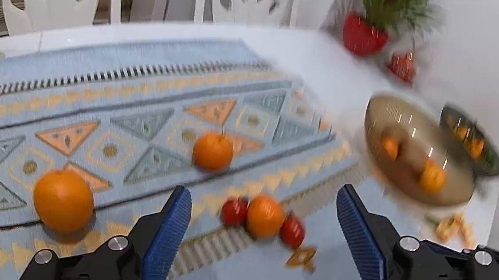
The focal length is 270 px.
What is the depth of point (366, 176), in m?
0.396
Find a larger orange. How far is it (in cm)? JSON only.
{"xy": [62, 200], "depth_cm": 17.4}
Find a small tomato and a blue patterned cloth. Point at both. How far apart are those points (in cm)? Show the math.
Small tomato: at (233, 212), depth ≈ 25.9 cm
Blue patterned cloth: at (155, 86), depth ≈ 36.9 cm
Offset across the image ≈ 18.8 cm
Depth offset = 36.9 − 25.9 = 11.0 cm
Total distance = √(offset across the image² + depth offset²) = √(18.8² + 11.0²) = 21.8 cm
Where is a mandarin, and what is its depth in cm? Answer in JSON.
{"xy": [265, 215], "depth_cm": 25.3}
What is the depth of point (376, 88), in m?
0.708
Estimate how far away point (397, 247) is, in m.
0.069
